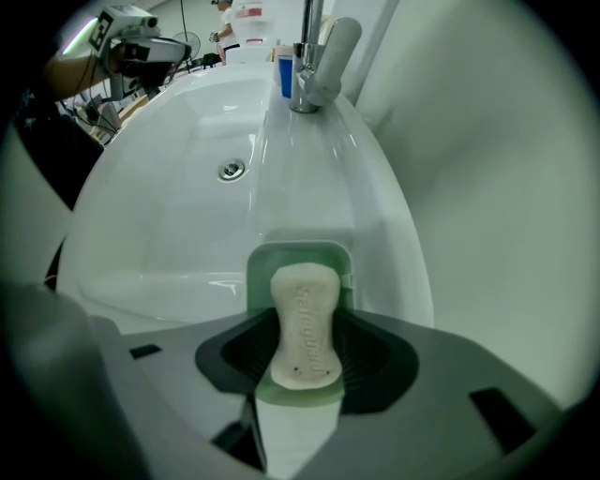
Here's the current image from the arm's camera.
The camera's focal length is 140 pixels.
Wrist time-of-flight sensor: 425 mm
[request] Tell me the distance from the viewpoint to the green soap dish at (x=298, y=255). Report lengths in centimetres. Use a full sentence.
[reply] Relative to the camera, the green soap dish at (x=298, y=255) sits at a depth of 12.5 centimeters.
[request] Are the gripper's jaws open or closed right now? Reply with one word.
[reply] Open
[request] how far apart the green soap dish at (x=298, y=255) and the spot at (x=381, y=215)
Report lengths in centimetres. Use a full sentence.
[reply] In the real scene, the green soap dish at (x=298, y=255) and the spot at (x=381, y=215) are separated by 8.3 centimeters, point to point.
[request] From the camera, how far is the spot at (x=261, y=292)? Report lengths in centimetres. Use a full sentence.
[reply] Looking through the camera, the spot at (x=261, y=292) is about 12.2 centimeters away.
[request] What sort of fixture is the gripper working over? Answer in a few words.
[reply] A white sink basin
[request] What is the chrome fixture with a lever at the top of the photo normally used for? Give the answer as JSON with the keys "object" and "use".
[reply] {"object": "faucet", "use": "turning running water on and off"}
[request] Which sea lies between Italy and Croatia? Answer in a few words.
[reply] The Adriatic Sea
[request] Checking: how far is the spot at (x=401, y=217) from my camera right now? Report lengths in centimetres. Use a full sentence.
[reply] The distance between the camera and the spot at (x=401, y=217) comes out to 11.1 centimeters.
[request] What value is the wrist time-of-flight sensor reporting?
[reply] The wrist time-of-flight sensor is reporting 425 mm.
